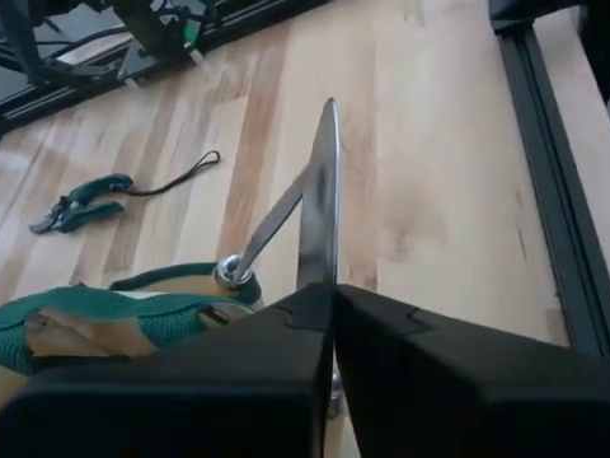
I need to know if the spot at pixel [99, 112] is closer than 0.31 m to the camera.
No
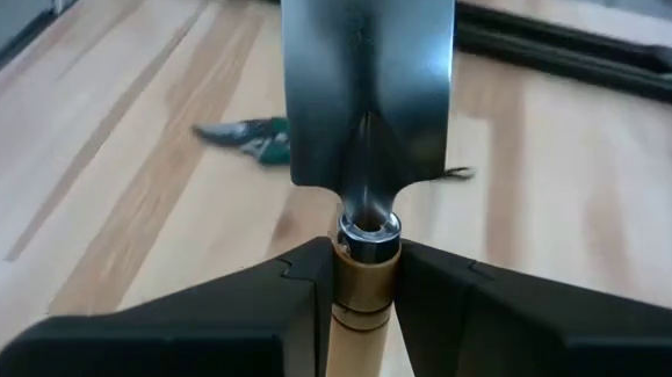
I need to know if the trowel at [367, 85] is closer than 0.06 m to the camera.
No
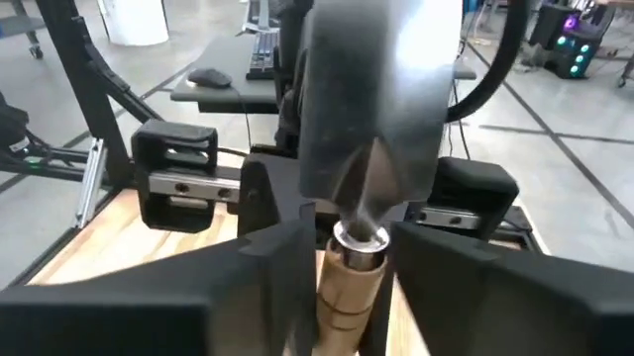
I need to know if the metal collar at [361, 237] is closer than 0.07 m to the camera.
No
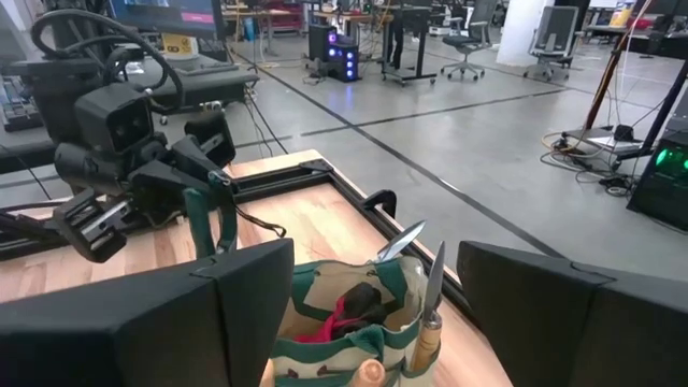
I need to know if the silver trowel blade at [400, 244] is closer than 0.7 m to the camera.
Yes
